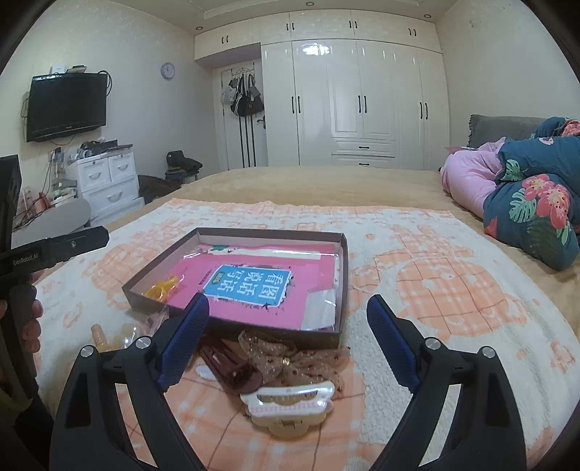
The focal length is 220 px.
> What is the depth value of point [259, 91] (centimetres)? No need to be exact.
About 265 centimetres.
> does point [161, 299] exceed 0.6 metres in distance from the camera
No.
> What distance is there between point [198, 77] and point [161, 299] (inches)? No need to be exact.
About 131 inches.
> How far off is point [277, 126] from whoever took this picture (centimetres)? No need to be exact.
About 246 centimetres.
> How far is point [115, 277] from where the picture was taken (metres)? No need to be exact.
About 0.33 metres.
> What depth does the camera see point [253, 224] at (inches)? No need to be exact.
About 21 inches.
